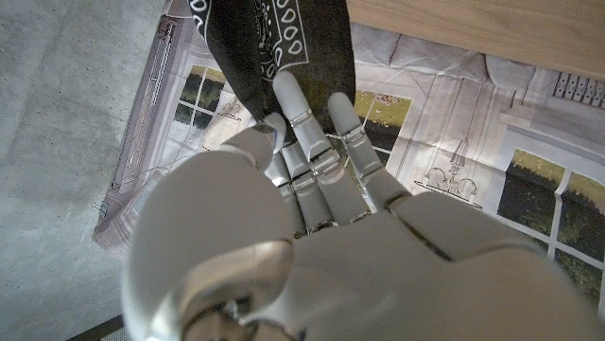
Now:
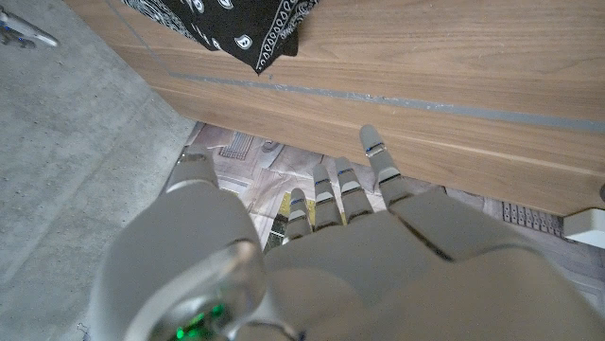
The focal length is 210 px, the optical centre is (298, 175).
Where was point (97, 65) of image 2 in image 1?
out of view
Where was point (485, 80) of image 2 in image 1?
out of view
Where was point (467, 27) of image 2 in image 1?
out of view
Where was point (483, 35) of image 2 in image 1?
out of view
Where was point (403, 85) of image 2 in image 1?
out of view
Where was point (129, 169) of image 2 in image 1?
[99, 43]
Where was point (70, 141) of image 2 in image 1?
out of view
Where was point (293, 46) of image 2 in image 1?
out of view
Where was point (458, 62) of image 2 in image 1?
out of view
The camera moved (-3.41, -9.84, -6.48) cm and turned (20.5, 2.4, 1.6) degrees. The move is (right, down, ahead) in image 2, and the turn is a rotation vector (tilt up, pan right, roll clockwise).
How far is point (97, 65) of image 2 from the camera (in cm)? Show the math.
Match in image 1: out of view, so can't triangulate
Depth by eye ≈ 69.4 cm
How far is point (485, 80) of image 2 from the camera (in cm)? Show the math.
Match in image 1: out of view, so can't triangulate
Depth by eye ≈ 30.8 cm
